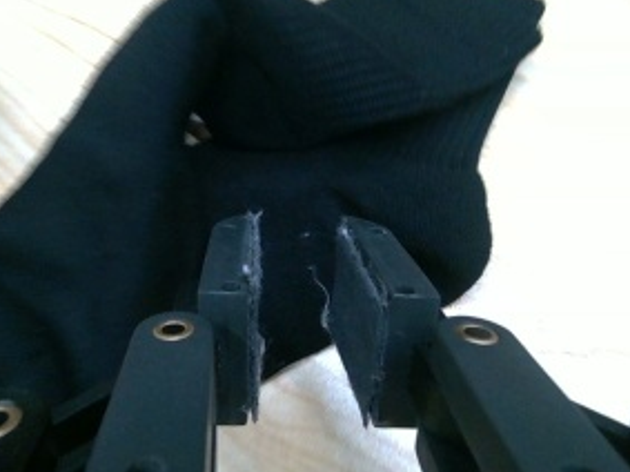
**What depth does the camera see the sock at 123,221 at, in meters? Reply in plain English.**
0.123 m from the camera.

**Which of pixel 85,286 and pixel 237,381 is at the front, depth-wise? Reply in plain English.**
Should be pixel 237,381.

**Is it more than 0.09 m from the camera to pixel 94,163?**
Yes.

